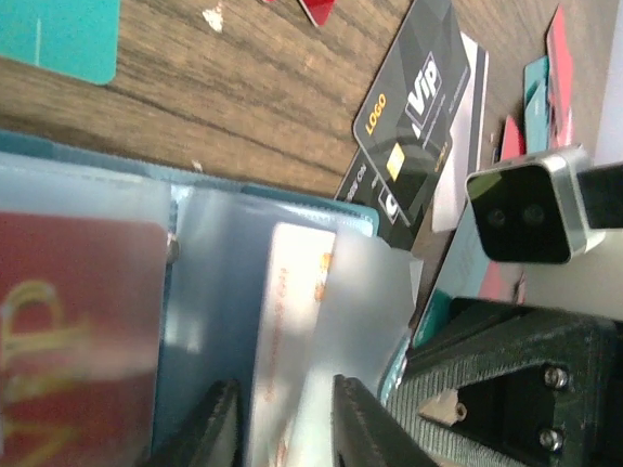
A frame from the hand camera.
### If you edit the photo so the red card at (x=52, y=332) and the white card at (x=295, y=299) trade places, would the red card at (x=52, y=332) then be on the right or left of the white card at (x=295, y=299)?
right

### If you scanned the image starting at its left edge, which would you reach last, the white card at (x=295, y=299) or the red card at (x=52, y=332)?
the white card

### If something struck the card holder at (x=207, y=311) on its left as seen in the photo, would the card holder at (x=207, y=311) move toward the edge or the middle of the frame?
the middle

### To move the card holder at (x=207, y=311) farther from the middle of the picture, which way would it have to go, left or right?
left

